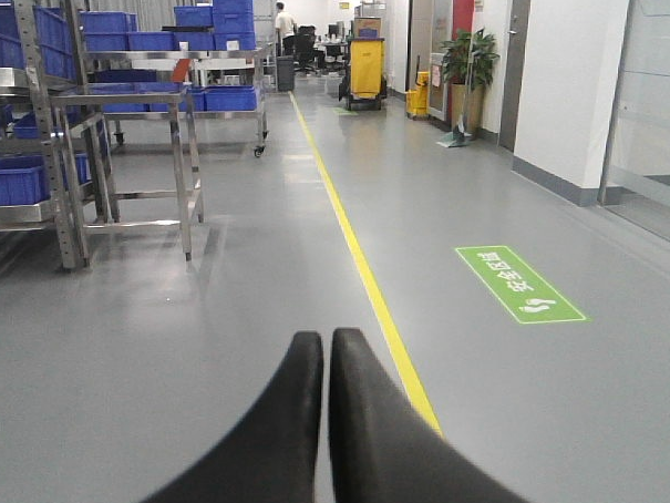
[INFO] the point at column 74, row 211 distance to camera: 2.45 metres.
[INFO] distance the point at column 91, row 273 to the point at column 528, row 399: 1.90 metres.
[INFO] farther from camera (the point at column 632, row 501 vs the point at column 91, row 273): The point at column 91, row 273.
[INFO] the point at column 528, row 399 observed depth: 1.63 metres.
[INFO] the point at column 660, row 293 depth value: 2.27 metres.
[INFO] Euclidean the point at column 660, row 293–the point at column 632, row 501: 1.25 metres.
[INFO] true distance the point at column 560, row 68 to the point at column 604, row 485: 2.85 metres.
